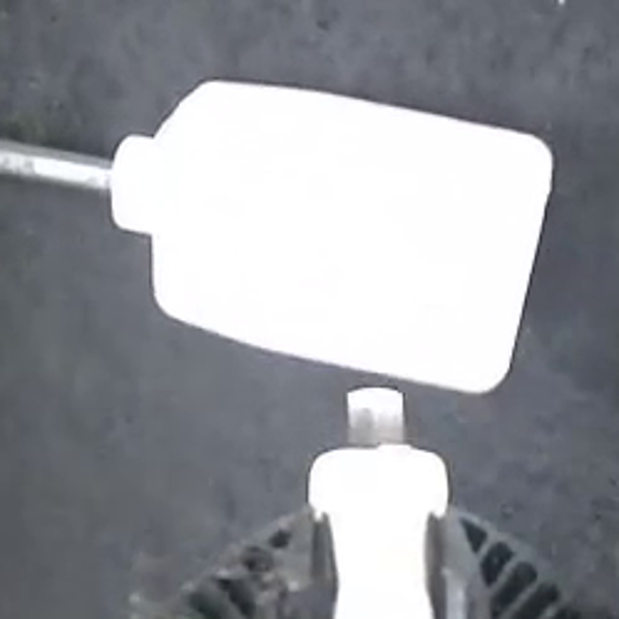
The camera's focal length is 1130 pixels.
Find the depth of the white plug located at <379, 590>.
Answer:
124 millimetres.
the white socket located at <341, 234> broader than 70 millimetres
Reply YES or NO.
Answer:
NO.
Estimate the camera's range to the white socket located at <341, 234>.
Answer:
140 millimetres.
Need the white socket located at <341, 234>'s length.
Answer:
57 millimetres.
